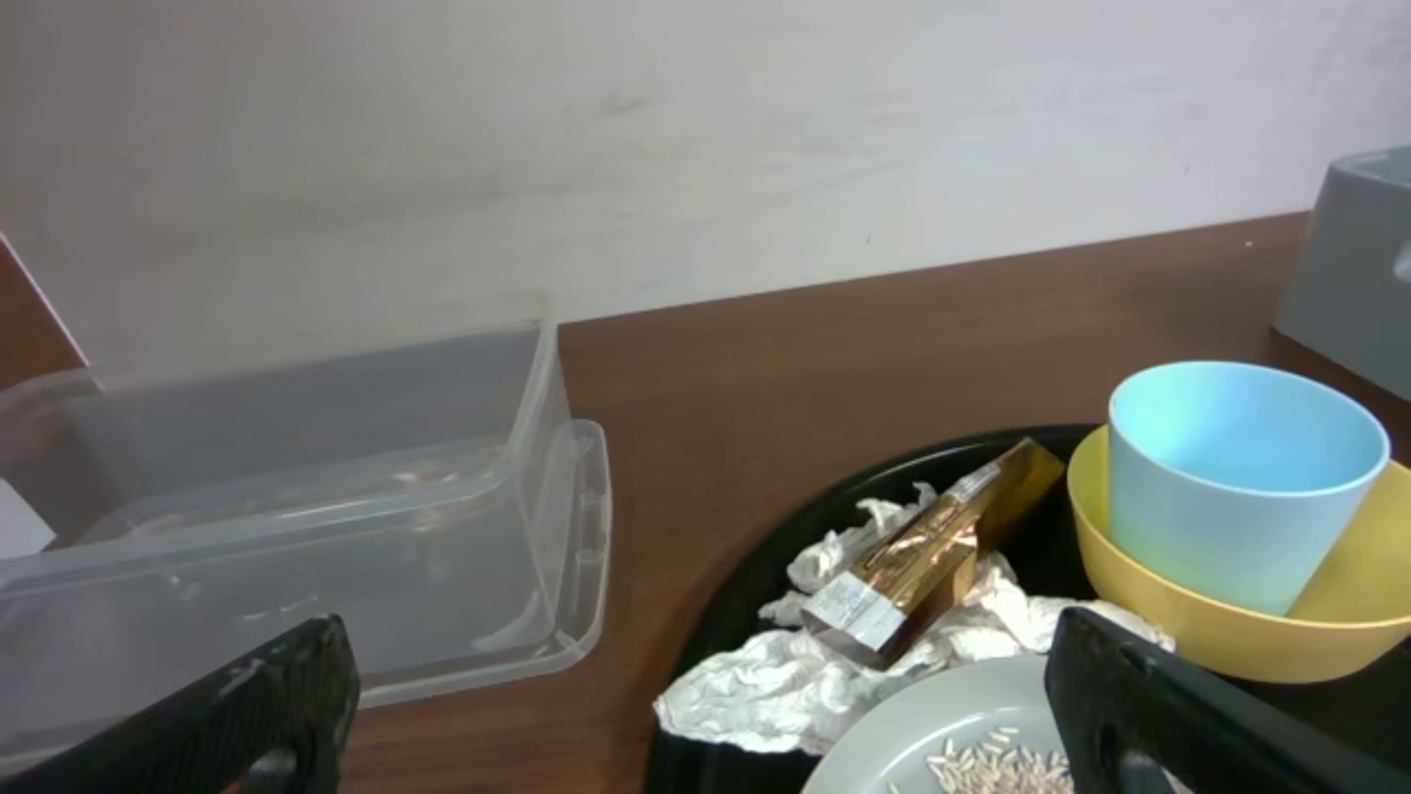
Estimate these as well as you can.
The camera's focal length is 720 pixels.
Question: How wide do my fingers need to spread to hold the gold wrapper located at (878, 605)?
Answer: The gold wrapper located at (878, 605) is roughly 3.1 cm across.

